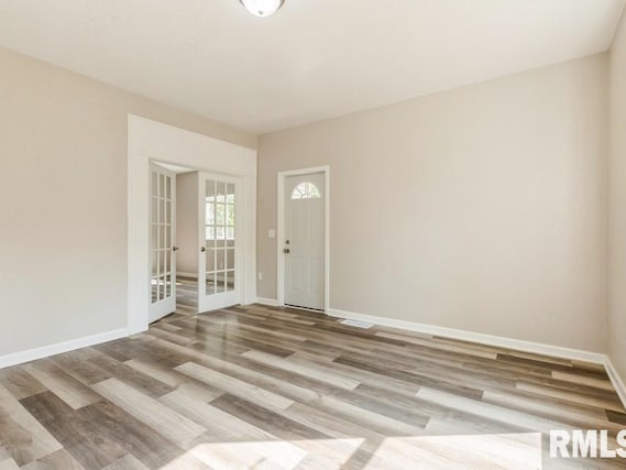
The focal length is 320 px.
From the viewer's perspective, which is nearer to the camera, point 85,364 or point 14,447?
point 14,447

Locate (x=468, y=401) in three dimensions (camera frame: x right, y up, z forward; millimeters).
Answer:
(1068, -1143, 2174)

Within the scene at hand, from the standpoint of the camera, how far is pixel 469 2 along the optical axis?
221cm

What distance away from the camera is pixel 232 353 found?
9.97 ft

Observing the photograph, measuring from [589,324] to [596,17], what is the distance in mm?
2475

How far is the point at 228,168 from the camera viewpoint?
15.4 feet

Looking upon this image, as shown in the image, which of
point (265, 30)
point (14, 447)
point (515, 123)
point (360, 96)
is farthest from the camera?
point (360, 96)

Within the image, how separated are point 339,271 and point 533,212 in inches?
90.1

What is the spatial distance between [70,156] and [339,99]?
2889 mm

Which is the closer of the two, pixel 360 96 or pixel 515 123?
pixel 515 123

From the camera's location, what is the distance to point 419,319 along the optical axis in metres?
3.69

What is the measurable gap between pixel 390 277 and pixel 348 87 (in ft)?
7.40

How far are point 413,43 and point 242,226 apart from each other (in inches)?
134

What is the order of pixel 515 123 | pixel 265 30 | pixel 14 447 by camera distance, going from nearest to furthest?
1. pixel 14 447
2. pixel 265 30
3. pixel 515 123

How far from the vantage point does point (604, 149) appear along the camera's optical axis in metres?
2.72

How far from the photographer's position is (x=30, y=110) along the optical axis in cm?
290

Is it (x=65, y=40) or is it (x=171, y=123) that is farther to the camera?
(x=171, y=123)

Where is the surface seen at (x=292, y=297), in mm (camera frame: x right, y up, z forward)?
(-320, -969, 4914)

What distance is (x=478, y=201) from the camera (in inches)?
131

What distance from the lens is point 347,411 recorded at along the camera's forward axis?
207 centimetres

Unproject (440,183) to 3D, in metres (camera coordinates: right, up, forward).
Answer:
(1.43, 0.58, 3.55)

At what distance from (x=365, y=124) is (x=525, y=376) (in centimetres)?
315

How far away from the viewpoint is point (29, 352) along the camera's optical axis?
2.87 metres
